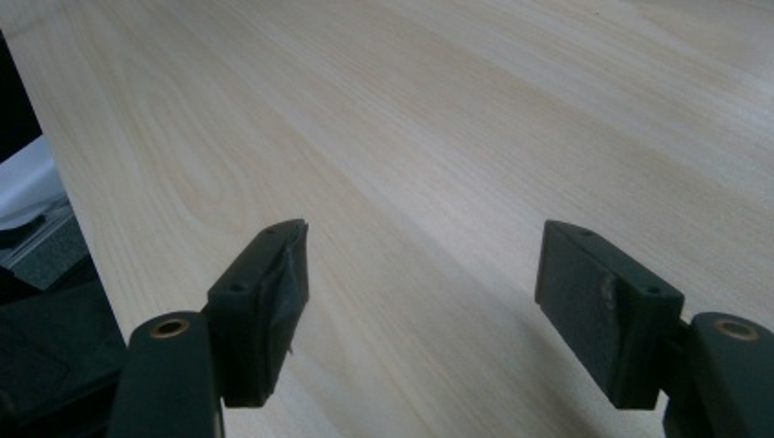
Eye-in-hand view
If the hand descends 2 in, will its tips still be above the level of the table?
No.
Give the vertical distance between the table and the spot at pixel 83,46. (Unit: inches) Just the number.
0.0
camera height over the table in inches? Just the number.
5.3
